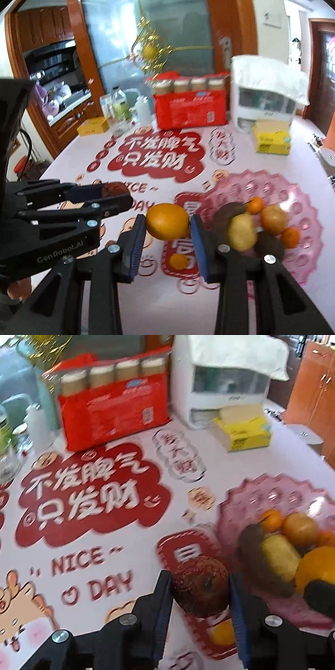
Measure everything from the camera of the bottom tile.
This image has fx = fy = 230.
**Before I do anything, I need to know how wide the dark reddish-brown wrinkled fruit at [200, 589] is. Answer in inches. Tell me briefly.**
Width-wise, the dark reddish-brown wrinkled fruit at [200, 589] comes in at 1.1 in.

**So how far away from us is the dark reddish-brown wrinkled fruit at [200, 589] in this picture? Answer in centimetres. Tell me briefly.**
The distance between the lens and the dark reddish-brown wrinkled fruit at [200, 589] is 10.5 cm.

